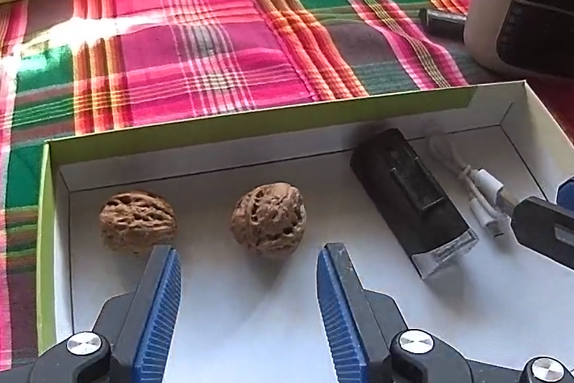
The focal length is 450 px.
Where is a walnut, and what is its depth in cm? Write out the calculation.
Location: (268, 220)
Edge pixels: (256, 251), (285, 183)
Size in pixels = √((285 − 256)² + (251 − 183)²) = 74 px
Real size ≈ 2.8 cm
Distance = focal length × real size / size in pixels = 450 × 2.8 / 74 = 17.0 cm
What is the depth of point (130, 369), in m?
0.072
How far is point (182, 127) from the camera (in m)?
0.179
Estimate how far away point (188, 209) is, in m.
0.190
